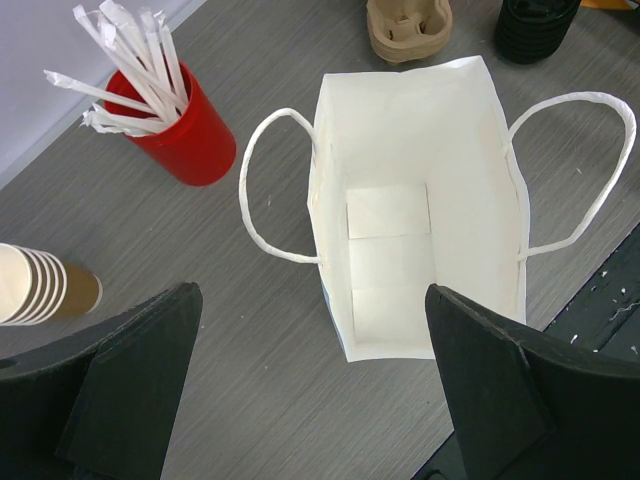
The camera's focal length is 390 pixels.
lens-to-white bag seen at x=399, y=130 distance: 36.5 centimetres
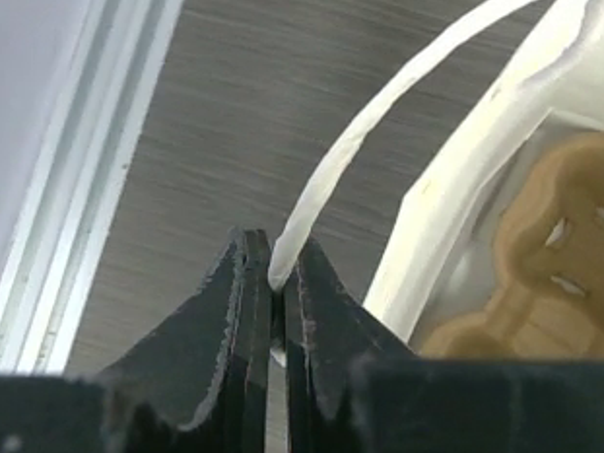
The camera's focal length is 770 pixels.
lens-to-spot at x=381, y=20 distance: 44.8 centimetres
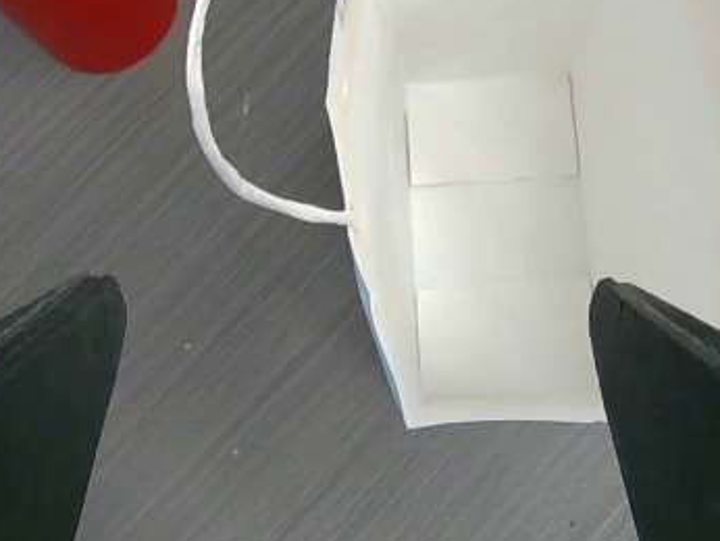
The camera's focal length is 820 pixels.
lens-to-red cup seen at x=90, y=1 distance: 47.0 centimetres
